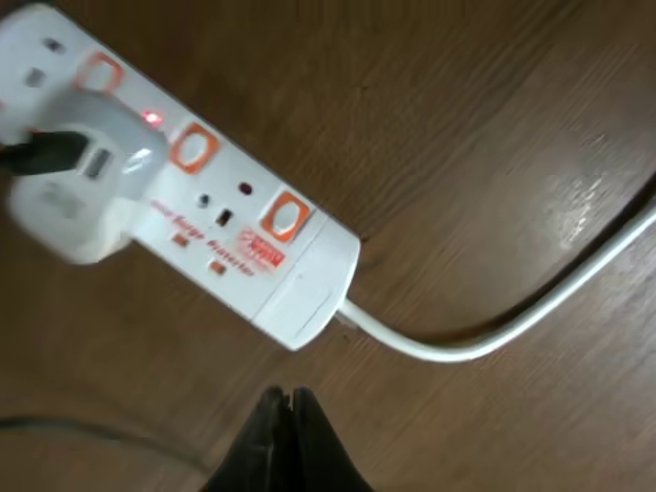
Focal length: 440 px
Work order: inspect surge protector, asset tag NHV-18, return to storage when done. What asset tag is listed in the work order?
The asset tag is NHV-18.

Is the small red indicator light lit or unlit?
The small red light is lit.

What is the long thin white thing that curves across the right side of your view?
A power cable

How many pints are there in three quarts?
There are six pints in three quarts.

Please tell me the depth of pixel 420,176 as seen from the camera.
9.3 inches

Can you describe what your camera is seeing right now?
I'm looking down at a brown wood-look surface with a white power strip lying on it and a white cable curving away to the right. Something white and grey is plugged into the strip, with a black connector at its left side. The dark tips of my gripper show at the bottom of the view.

